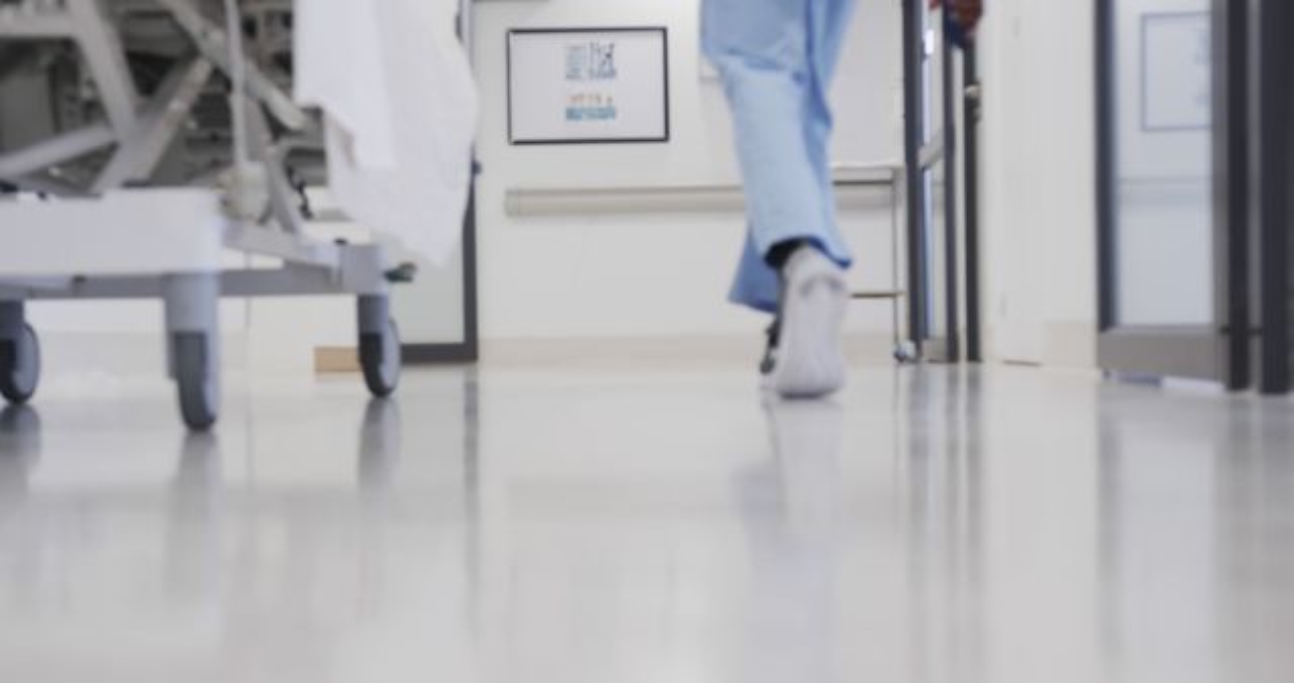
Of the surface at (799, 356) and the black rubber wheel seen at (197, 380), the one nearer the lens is the black rubber wheel seen at (197, 380).
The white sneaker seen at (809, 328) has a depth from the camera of 11.3 ft.
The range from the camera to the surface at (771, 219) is 11.5 ft.
